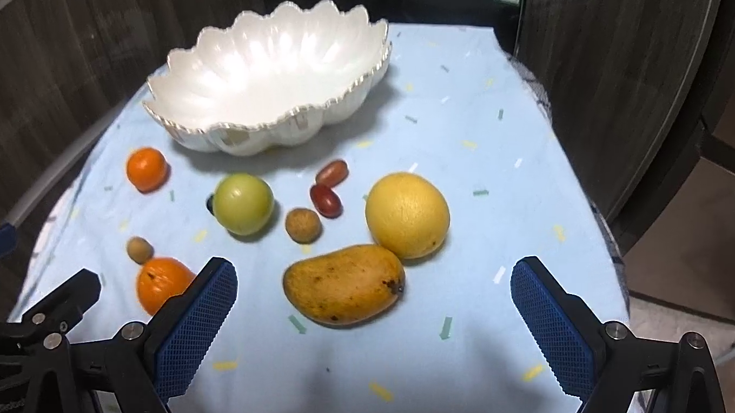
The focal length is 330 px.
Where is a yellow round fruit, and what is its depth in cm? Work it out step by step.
Position in the image: (405, 210)
Endpoints: (370, 190), (443, 240)
Size in pixels = √((443 - 370)² + (240 - 190)²) = 88 px
Actual size ≈ 5.8 cm
Distance from the camera = focal length × actual size / size in pixels = 330 × 5.8 / 88 = 21.8 cm
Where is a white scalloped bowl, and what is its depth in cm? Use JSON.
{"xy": [258, 83], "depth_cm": 40.2}
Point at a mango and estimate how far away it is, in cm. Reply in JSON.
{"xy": [339, 288], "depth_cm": 18.1}
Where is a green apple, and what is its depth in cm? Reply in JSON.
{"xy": [243, 203], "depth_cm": 22.5}
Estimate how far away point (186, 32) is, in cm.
61.1
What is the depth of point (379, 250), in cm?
19.7
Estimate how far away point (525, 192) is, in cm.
25.4
